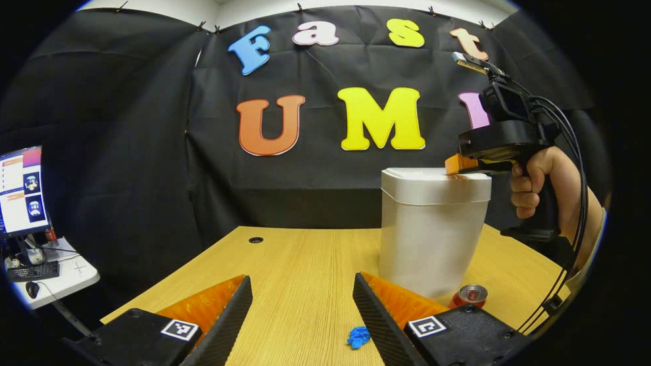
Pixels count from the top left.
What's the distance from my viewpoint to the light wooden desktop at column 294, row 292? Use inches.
15 inches

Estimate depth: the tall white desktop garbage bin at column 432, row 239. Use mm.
302 millimeters

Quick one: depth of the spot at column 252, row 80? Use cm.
79 centimeters

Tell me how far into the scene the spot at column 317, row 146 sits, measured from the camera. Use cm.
79 centimeters

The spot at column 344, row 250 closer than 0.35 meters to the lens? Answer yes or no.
No

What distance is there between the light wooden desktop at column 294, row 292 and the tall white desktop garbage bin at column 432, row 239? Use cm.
29 centimeters

